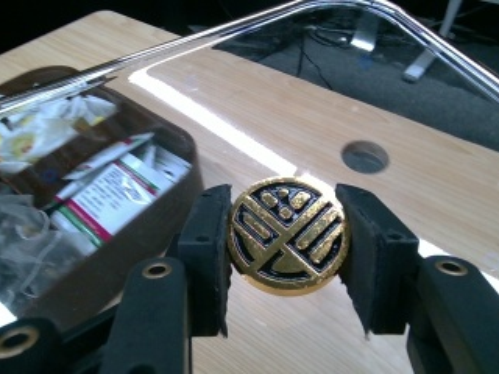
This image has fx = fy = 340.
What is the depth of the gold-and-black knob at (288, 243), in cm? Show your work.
Physical span ≈ 3.0 cm
Edge pixels: (288, 178), (288, 289)
Apparent span = 289 - 178 = 111 px
Depth = focal length × physical span / apparent span = 340 × 3.0 / 111 = 9.2 cm
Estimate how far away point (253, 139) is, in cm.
38.1
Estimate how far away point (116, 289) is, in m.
0.263
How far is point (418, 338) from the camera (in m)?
0.068
